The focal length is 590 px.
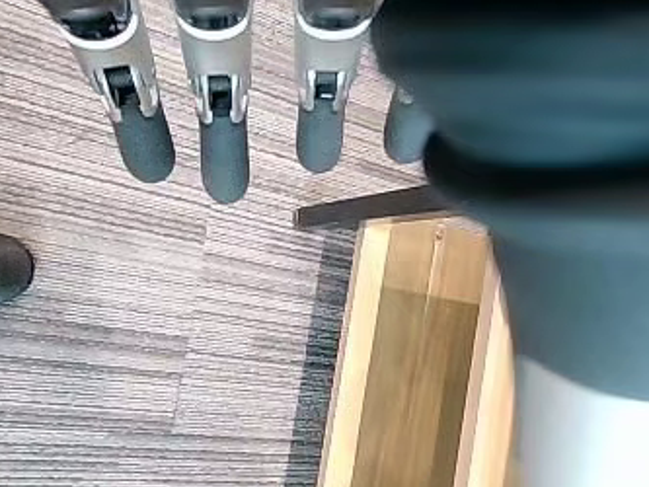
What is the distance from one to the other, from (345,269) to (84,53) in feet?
1.85

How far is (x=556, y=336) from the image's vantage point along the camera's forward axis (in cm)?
6.7

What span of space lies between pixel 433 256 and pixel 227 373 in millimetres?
241

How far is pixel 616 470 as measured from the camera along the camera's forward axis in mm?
69

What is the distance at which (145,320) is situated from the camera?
0.55 m

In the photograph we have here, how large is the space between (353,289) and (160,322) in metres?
0.19

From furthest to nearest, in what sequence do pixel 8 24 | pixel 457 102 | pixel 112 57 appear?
pixel 8 24 → pixel 112 57 → pixel 457 102

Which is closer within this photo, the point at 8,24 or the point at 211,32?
the point at 211,32

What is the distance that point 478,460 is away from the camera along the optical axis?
404 mm

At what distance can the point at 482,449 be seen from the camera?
1.326 ft

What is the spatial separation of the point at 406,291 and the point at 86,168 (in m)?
0.33

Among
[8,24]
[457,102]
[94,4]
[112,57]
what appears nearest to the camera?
[457,102]

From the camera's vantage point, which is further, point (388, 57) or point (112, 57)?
point (112, 57)

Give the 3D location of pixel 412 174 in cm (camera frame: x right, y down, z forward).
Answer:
(10.2, -8.1, 72.9)

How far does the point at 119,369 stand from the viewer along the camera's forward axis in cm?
53.4

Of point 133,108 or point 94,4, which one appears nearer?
point 94,4

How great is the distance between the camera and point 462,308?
62.4 cm

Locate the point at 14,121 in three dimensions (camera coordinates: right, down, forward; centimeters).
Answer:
(-27.0, -10.7, 48.8)

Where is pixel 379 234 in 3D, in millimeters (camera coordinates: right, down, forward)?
(50, -8, 576)

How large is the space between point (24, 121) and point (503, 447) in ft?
1.51

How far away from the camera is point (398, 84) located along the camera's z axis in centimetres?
6.4

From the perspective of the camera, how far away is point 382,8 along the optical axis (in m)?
0.06
